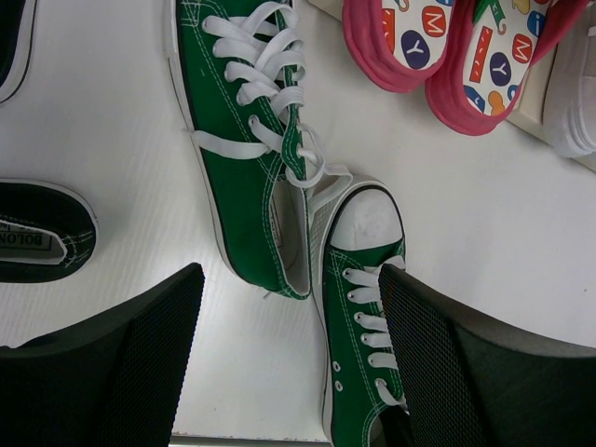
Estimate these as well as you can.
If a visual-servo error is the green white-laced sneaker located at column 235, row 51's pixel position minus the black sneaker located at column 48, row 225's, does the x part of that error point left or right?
right

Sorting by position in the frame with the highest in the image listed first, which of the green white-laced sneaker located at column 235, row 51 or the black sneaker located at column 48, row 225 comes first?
the green white-laced sneaker

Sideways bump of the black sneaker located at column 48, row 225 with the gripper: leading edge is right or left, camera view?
left

